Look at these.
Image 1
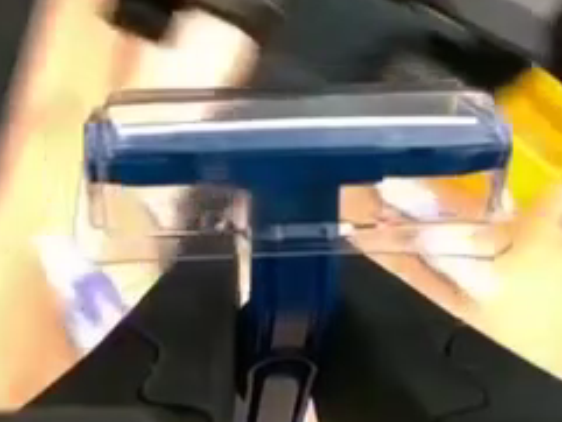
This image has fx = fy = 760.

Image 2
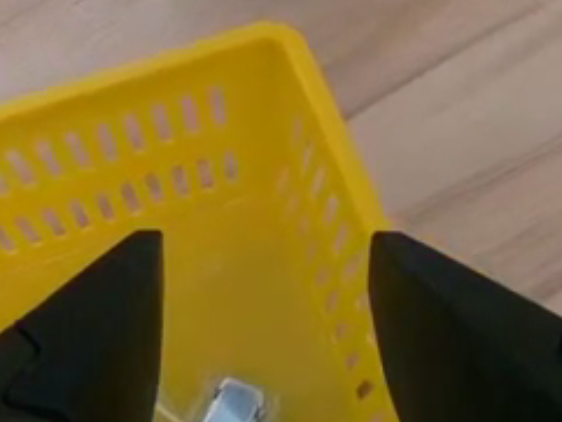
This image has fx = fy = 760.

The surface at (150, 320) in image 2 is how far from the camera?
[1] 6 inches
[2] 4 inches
[2]
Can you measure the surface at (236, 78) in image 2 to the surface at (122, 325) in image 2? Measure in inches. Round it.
4 inches
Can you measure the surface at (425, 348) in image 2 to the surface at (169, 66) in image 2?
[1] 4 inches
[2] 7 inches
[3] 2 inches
[1]
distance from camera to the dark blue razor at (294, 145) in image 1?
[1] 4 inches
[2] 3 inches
[2]
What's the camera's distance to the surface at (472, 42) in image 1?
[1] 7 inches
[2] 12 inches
[1]
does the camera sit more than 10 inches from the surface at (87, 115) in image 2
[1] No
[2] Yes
[1]
